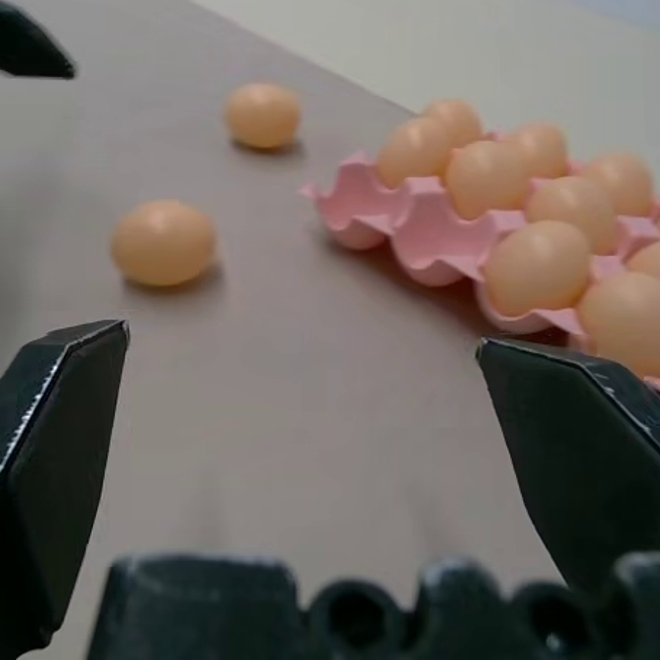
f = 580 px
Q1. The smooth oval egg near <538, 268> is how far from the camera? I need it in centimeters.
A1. 23.2 centimeters

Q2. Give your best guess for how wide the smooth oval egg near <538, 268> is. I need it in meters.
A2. 0.042 meters

